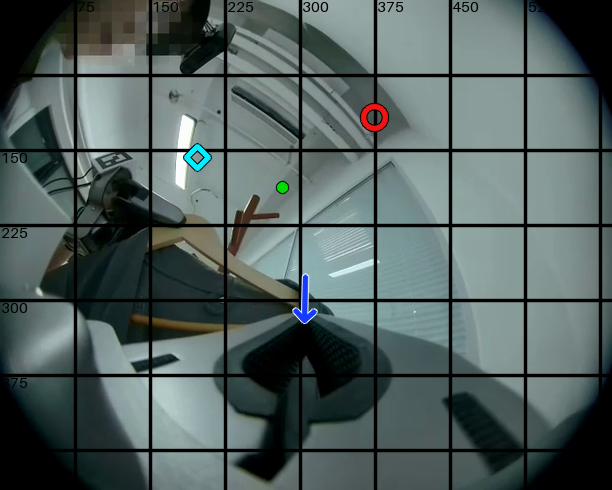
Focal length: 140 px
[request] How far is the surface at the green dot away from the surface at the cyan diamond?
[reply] Best guess: 1303 millimetres.
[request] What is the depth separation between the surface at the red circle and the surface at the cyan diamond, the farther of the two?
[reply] Around 438 millimetres deeper.
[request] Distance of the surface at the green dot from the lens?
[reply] Its depth is about 1977 millimetres.
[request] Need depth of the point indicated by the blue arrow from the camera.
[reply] That's 96 millimetres.
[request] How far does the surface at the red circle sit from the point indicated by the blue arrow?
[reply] ~1786 millimetres
